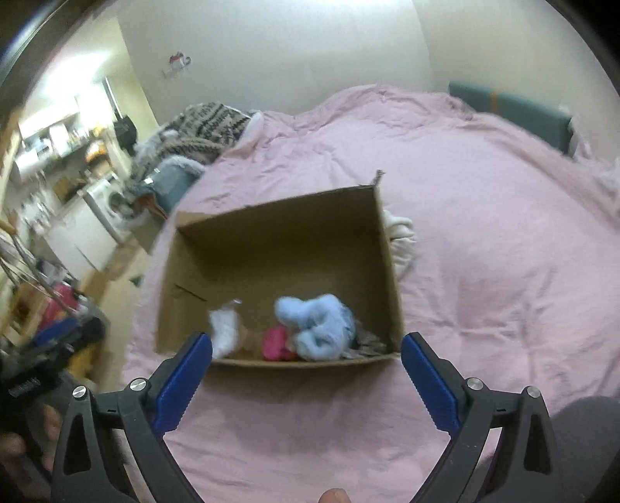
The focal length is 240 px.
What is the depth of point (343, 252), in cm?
33.9
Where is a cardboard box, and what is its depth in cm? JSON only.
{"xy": [306, 247], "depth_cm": 35.8}
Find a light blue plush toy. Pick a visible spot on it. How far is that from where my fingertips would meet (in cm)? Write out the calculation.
Where the fingertips would meet: at (310, 333), depth ~ 12.9 cm
Light blue plush toy: at (324, 322), depth ~ 21.2 cm
Forward = object depth - fingertip depth = 21.2 - 12.9 = 8.3 cm
Right of the fingertips ~ 1.3 cm
Down from the fingertips ~ 1.3 cm
Distance = sqrt(forward**2 + right**2 + down**2) = sqrt(8.3**2 + 1.3**2 + 1.3**2) = 8.5 cm
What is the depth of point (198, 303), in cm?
34.2
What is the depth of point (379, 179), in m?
0.257
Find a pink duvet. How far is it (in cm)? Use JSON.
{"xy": [511, 287], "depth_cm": 24.8}
